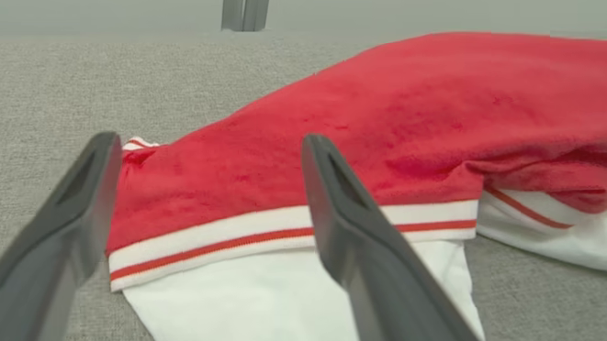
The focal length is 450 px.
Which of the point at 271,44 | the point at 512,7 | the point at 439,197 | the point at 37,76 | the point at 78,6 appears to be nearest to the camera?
the point at 439,197

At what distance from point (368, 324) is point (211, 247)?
13.1 centimetres

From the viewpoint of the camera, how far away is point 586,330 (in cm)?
22.6

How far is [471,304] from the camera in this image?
216 millimetres

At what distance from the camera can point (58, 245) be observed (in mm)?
68

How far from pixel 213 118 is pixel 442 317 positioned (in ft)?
0.757

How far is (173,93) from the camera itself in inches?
11.73

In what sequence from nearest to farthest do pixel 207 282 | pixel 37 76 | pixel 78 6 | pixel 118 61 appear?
pixel 207 282
pixel 37 76
pixel 118 61
pixel 78 6

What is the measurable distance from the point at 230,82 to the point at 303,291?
0.178 meters

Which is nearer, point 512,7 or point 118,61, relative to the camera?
point 118,61

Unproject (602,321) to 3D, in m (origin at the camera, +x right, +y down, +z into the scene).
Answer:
(0.129, 0.065, 0.232)

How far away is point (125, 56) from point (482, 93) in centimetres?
25.5

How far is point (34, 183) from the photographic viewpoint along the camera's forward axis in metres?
0.212

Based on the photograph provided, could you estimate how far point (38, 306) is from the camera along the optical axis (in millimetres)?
60

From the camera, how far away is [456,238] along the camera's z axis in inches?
8.68

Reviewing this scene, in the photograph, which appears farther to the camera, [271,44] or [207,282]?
[271,44]

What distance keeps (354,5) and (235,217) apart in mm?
642

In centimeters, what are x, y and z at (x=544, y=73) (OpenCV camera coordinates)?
(11.7, -4.9, 24.6)

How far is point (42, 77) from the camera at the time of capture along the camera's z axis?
290 millimetres

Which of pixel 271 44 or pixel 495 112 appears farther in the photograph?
pixel 271 44

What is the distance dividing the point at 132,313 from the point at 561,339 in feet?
0.590

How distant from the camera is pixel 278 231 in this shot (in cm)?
20.8

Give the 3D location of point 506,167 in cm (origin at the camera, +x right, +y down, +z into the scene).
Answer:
(8.6, -0.2, 22.0)
